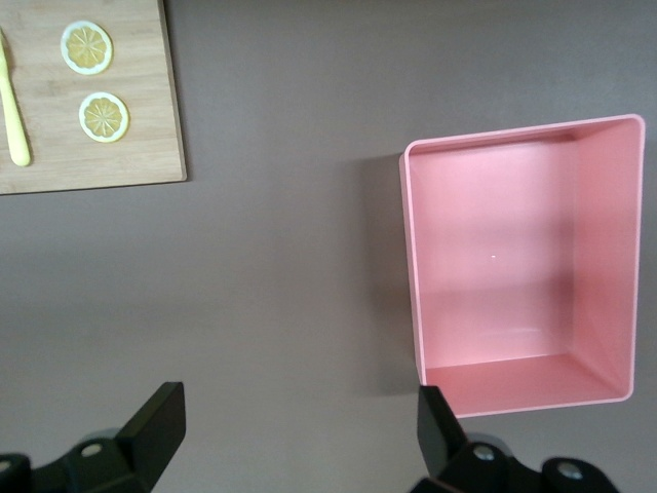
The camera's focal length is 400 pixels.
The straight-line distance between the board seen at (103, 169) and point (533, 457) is 73 cm.
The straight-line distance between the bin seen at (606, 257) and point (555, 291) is 8 cm.
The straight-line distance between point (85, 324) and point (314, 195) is 37 cm.
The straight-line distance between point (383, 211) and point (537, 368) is 30 cm.
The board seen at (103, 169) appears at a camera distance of 50 cm.
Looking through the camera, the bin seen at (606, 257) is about 47 cm away.
